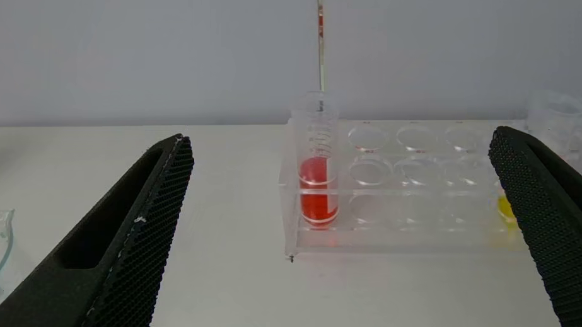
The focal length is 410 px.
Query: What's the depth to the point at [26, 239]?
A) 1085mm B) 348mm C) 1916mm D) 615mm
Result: B
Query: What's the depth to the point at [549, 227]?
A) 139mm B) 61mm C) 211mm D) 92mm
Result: D
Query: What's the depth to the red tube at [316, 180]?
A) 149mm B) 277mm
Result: B
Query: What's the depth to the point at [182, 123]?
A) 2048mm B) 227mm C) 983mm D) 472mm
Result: D
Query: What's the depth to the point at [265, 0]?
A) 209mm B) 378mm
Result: B
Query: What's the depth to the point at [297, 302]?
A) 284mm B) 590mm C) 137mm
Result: A
